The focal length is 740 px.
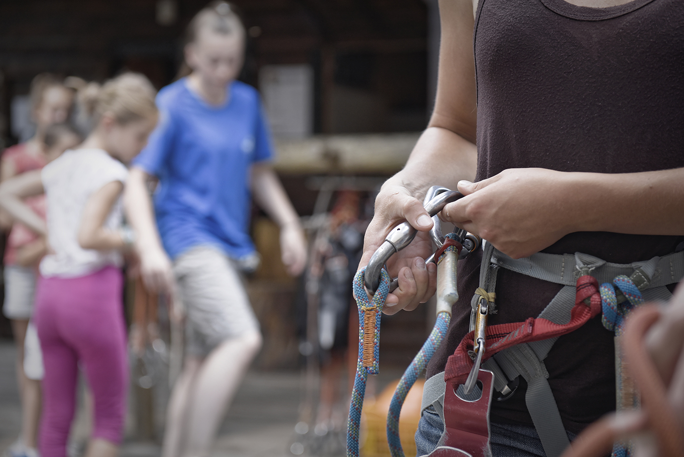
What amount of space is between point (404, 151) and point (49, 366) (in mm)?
3694

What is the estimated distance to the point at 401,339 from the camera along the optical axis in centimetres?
704

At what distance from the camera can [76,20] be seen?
26.7 ft

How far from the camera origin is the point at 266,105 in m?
7.51

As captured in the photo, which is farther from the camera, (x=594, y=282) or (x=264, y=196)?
(x=264, y=196)

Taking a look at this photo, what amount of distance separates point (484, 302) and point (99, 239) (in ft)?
6.87

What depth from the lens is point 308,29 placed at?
740 cm

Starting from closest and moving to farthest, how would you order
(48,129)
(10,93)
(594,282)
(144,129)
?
(594,282), (144,129), (48,129), (10,93)

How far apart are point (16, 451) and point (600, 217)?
3.44 m

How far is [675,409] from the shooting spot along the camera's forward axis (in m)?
0.47

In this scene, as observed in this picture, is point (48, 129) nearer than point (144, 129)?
No

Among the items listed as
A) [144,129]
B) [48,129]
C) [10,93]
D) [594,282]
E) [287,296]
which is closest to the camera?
[594,282]

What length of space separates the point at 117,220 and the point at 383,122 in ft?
16.6

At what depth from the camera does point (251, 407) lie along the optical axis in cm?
524

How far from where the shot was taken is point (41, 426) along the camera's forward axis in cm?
294

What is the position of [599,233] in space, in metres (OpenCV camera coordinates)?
(0.33, 0.01, 0.96)

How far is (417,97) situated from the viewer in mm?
7809

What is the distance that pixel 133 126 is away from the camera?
296 centimetres

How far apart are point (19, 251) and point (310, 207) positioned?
3.89 metres

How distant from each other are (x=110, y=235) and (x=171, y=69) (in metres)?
6.02

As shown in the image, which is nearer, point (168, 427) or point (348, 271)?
point (168, 427)

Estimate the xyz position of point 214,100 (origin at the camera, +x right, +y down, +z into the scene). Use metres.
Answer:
(-0.58, -0.58, 3.33)

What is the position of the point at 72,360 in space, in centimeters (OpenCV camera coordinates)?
(-107, 52, 291)
